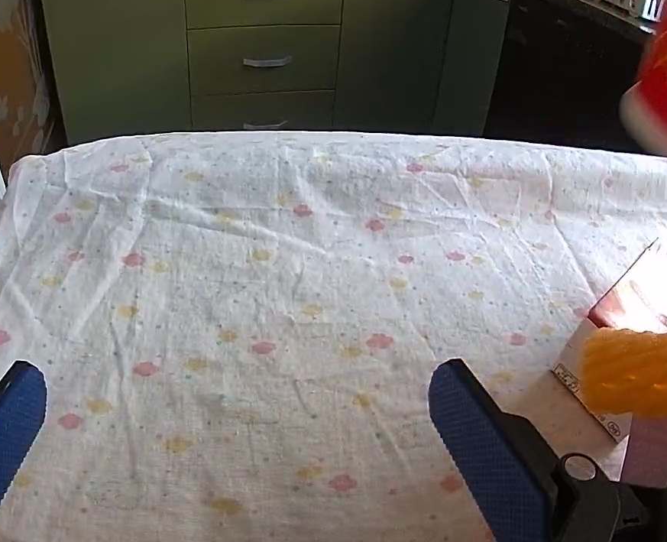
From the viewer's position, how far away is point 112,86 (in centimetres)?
116.5

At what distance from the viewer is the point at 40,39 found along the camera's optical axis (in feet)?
3.314

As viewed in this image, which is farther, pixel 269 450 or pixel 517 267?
pixel 517 267

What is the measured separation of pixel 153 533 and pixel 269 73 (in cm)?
136.7

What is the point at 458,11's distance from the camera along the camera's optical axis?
131.8cm

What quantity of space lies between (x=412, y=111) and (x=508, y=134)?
39.7 cm

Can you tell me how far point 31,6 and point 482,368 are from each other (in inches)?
52.43

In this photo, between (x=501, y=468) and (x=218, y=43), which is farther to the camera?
(x=218, y=43)

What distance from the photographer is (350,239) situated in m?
0.247

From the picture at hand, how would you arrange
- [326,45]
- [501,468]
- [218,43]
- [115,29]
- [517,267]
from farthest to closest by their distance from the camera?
1. [326,45]
2. [218,43]
3. [115,29]
4. [517,267]
5. [501,468]

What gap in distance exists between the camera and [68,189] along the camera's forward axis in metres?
0.223

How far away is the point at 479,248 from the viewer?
10.23 inches

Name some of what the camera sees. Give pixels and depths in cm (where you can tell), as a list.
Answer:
- flat packet (655, 293)
- flowered tablecloth (250, 271): 22.1 cm

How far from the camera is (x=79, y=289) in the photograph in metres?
0.192

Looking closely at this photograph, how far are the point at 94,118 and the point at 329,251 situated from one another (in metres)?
1.268

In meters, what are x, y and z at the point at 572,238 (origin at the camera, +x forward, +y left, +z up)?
(0.280, -0.158, 0.018)

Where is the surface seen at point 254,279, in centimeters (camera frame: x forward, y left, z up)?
(21.8, 3.7, -0.4)

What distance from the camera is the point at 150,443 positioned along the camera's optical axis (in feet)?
0.502
